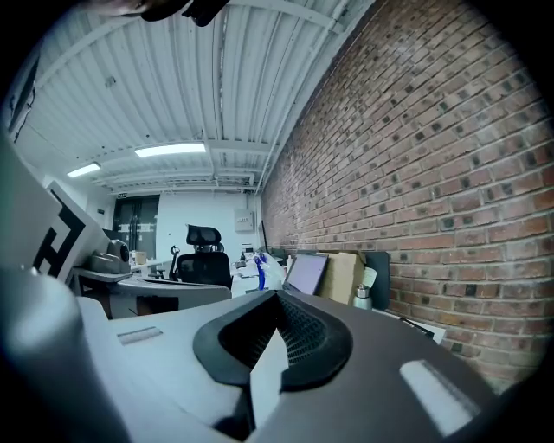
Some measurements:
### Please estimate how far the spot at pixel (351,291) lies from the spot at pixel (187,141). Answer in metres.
2.59 metres

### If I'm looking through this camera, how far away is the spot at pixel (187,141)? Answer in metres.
1.64 metres

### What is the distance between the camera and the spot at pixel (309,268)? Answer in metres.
0.64 metres

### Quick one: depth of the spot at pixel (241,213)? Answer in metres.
3.13 metres

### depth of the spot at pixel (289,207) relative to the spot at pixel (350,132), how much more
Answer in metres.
0.89 metres

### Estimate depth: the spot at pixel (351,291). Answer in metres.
0.41 metres

